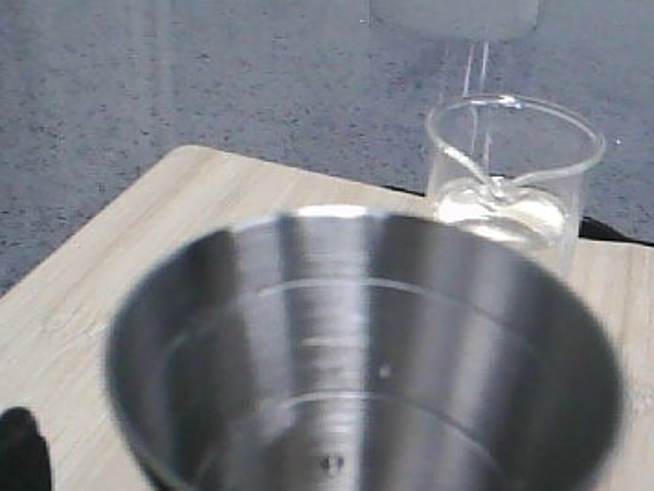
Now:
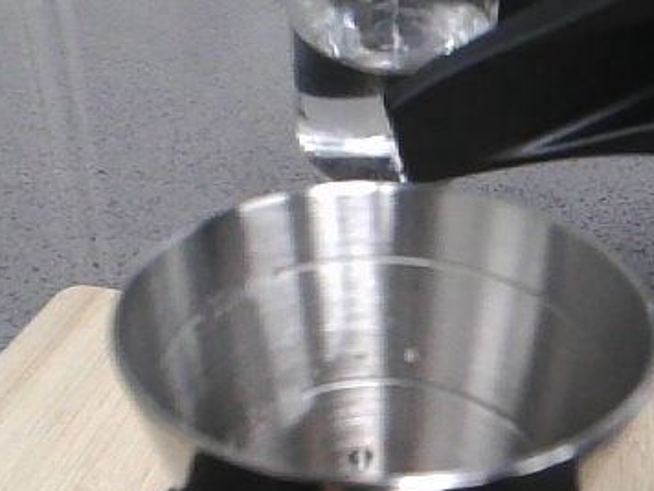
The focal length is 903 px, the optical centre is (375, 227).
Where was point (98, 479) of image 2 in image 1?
hidden
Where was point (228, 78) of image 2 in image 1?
out of view
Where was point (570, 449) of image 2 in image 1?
on the gripper
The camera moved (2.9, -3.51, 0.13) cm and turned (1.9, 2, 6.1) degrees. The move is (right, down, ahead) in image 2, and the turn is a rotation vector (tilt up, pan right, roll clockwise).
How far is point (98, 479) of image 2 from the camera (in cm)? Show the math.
Same point in image 1: hidden, so can't triangulate
Depth by eye ≈ 26.8 cm
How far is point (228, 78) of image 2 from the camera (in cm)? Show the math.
Same point in image 1: out of view, so can't triangulate
Depth by eye ≈ 61.0 cm
